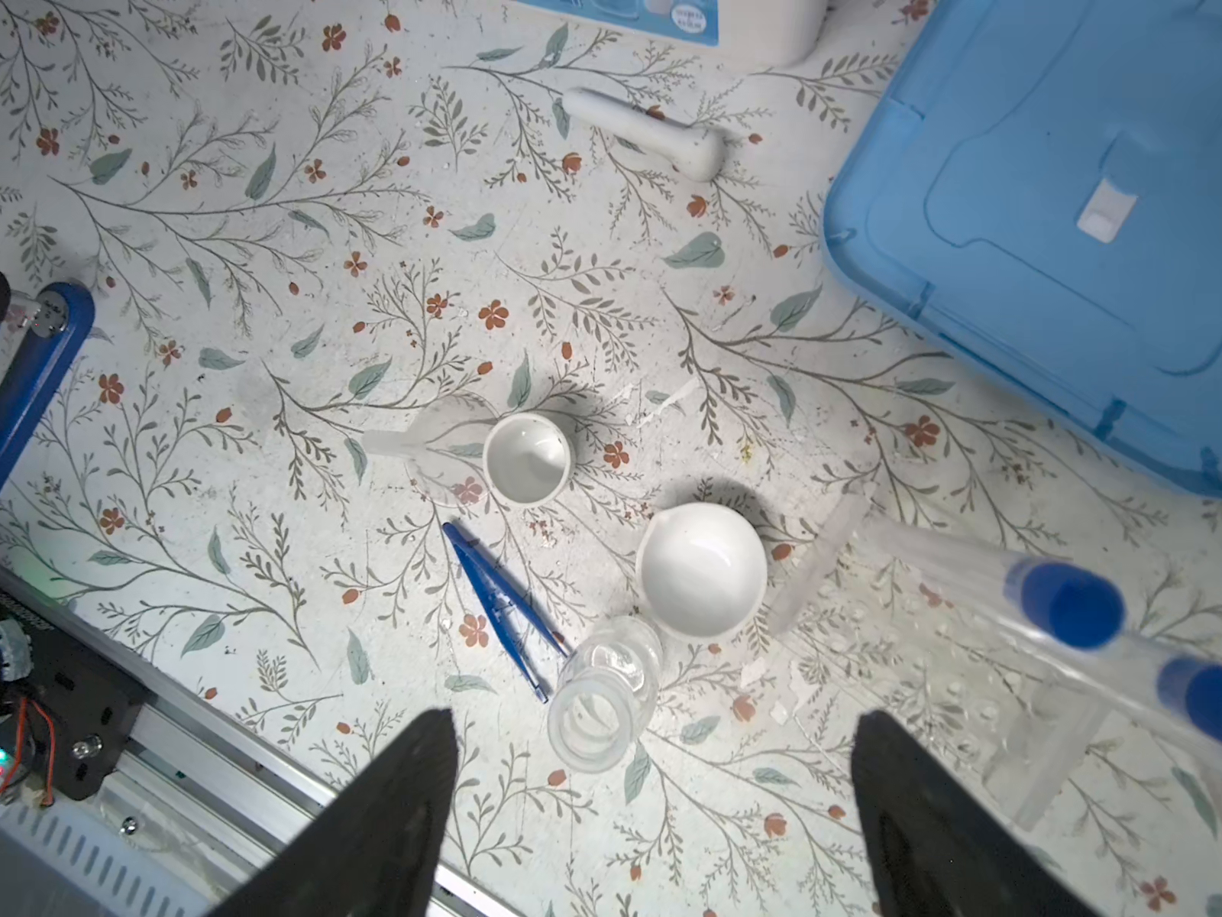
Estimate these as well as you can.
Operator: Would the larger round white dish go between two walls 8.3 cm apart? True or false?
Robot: True
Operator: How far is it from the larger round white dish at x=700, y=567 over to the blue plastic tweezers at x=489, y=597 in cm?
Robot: 11.9
